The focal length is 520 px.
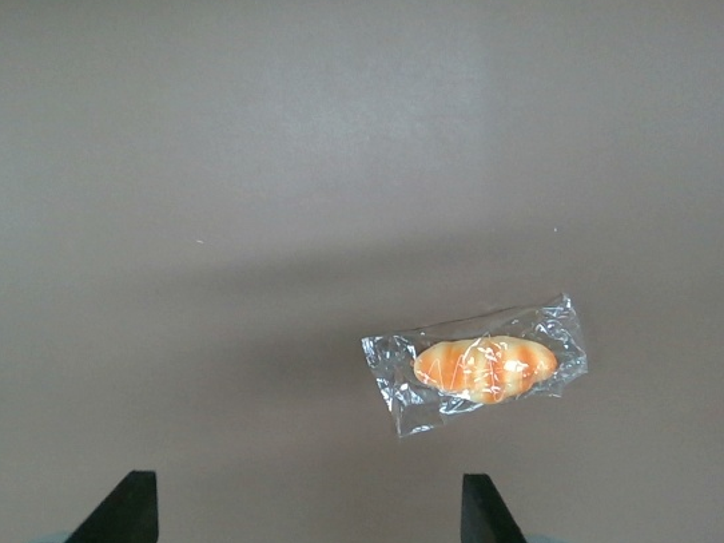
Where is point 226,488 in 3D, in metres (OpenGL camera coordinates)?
(-0.140, -0.224, -0.521)

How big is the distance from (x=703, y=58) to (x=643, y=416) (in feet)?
1.10

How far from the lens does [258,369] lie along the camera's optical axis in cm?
50.2

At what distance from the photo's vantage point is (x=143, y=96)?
0.46 metres

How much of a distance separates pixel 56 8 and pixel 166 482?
45.3 centimetres

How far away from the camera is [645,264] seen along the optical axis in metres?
0.49

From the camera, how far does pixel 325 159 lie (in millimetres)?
471

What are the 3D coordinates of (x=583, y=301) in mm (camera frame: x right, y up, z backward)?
(210, -29, -499)

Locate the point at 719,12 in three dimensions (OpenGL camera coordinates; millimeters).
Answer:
(303, 219, -458)

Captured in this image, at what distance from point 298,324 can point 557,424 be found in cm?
27.8

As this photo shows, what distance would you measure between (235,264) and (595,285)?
34.0cm

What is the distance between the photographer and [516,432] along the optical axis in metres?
0.52

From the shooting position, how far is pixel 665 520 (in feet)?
1.78

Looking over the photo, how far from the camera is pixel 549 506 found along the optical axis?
535 millimetres

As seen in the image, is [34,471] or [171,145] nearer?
[171,145]

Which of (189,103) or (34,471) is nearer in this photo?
(189,103)

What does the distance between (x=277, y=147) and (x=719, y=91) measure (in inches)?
15.47

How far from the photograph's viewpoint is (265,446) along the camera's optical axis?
51.5 cm

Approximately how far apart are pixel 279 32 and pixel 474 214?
0.23 meters

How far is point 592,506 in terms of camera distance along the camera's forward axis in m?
0.54
